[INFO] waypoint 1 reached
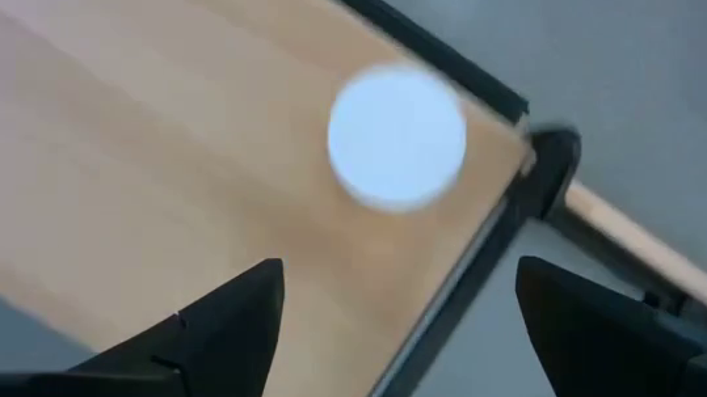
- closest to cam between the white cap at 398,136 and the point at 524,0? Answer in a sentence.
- The nearer one is the white cap at 398,136.
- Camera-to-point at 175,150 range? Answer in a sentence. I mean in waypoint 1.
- That's 19.7cm.
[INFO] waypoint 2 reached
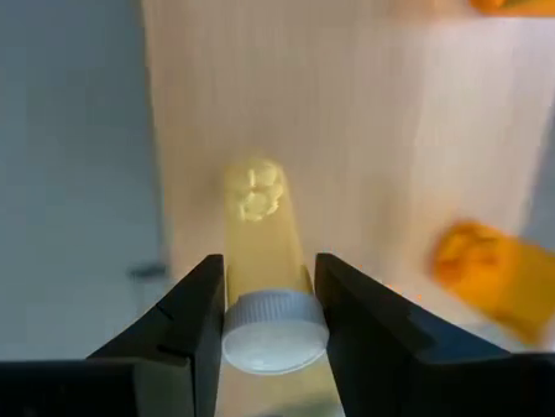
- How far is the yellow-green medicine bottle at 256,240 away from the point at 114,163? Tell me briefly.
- Somewhere around 18.4cm.
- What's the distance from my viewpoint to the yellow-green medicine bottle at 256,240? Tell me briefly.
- 11.3cm from the camera.
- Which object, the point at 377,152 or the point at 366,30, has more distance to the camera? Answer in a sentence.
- The more distant is the point at 377,152.
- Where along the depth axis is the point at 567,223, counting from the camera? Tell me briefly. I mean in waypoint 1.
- Looks like 34.5cm.
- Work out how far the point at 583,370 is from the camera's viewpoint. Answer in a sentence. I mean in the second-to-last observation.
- Its depth is about 7.9cm.
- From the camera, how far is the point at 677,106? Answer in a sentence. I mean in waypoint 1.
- It's about 121.2cm away.
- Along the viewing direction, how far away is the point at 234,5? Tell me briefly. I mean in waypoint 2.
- Roughly 12.0cm.
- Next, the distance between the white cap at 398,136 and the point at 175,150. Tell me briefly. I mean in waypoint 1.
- Somewhere around 11.3cm.
